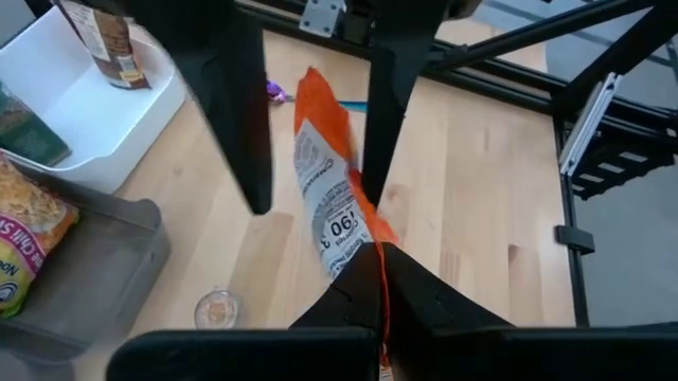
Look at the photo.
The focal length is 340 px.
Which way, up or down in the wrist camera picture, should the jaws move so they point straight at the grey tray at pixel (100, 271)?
down
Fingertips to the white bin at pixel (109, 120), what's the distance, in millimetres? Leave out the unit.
432
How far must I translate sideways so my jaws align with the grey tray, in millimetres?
left by 254
